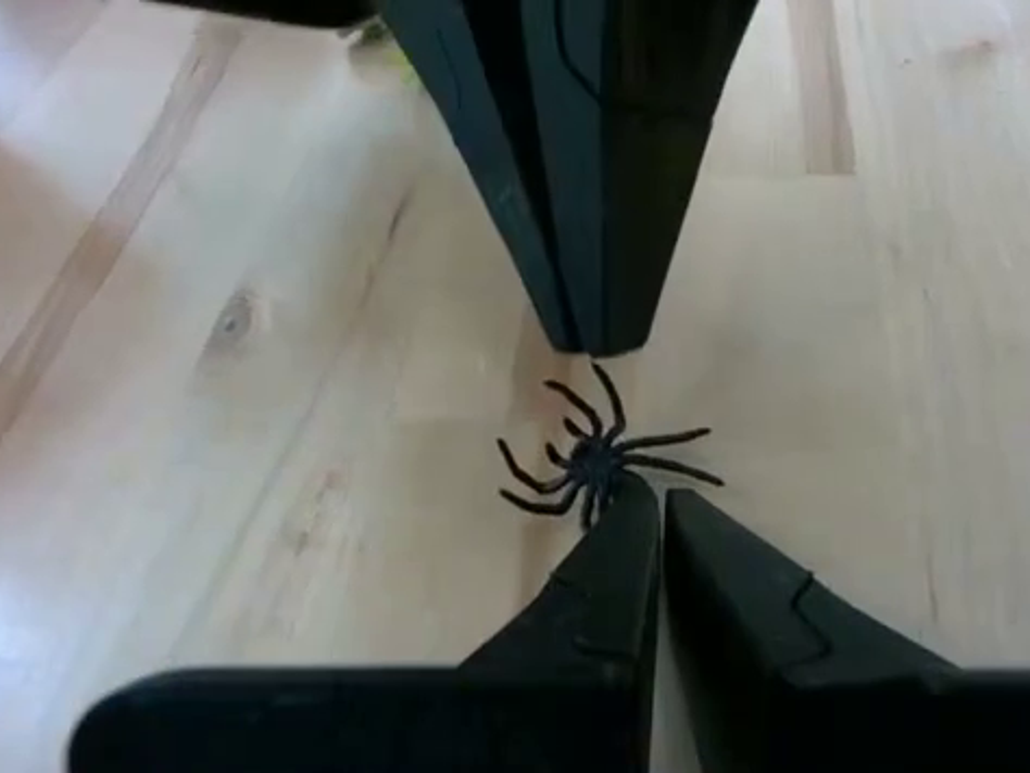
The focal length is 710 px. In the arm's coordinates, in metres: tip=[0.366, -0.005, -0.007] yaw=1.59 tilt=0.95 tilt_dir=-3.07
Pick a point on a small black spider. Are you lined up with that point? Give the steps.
Small black spider: at (596, 454)
Spot straight below the gripper: (662, 523)
Offset right in the image: about -0.010 m
Offset up in the image: about 0.012 m
Image right, in the arm's axes = (cos(yaw), sin(yaw)) = (cos(1.59), sin(1.59)) = (-0.019, 1.000)
Image up, in the arm's axes = (-sin(yaw), cos(yaw)) = (-1.000, -0.019)
Move = offset right * image right + offset up * image up = -0.010 * (-0.019, 1.000) + 0.012 * (-1.000, -0.019) = (-0.012, -0.010) m
Target = tip + move = (0.366, -0.005) + (-0.012, -0.010) = (0.354, -0.015) m
Distance to move = sqrt((-0.012)^2 + (-0.010)^2) = 0.016 m
Lined up (within 0.02 m)? 0.016 < 0.02, so yes
